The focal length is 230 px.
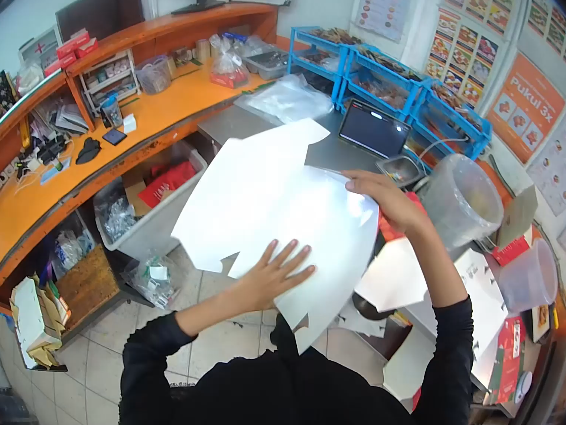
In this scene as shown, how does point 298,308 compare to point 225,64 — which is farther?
point 225,64

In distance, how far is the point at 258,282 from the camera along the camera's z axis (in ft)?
1.125

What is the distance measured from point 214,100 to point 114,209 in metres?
0.733

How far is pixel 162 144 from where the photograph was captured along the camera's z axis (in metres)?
0.827

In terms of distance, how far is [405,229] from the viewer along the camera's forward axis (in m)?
0.263

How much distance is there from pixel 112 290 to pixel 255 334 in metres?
0.803

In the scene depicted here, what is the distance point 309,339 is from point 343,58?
2.964ft

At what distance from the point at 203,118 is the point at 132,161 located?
35.4cm

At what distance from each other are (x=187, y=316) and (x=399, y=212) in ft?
1.076

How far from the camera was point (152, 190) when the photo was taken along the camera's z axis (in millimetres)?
1050

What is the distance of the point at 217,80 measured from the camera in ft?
3.134

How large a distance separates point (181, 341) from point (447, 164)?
28.99 inches

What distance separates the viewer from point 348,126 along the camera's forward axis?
79.6cm

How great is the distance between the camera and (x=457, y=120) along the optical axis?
563mm

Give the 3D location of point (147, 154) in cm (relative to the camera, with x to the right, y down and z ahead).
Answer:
(-55.8, -24.4, 80.4)

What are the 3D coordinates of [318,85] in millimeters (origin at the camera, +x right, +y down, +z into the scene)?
(173, -599, 951)

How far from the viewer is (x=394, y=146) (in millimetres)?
759

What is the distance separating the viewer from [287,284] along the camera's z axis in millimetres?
349

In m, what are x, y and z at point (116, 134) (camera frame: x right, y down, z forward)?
(-0.739, -0.353, 0.781)
